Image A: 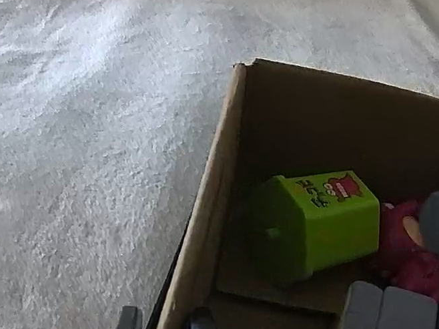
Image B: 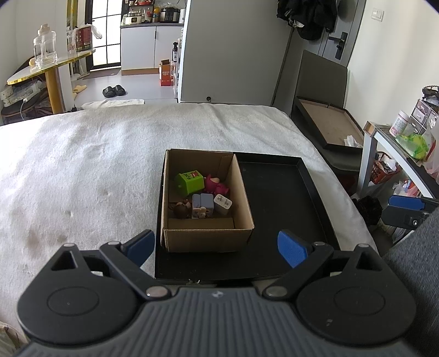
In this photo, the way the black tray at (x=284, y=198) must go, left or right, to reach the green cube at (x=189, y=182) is left.
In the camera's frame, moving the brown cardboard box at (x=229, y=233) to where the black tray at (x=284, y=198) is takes 148 mm right, 38 mm up and 176 mm forward.
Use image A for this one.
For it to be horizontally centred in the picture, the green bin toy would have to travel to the left.
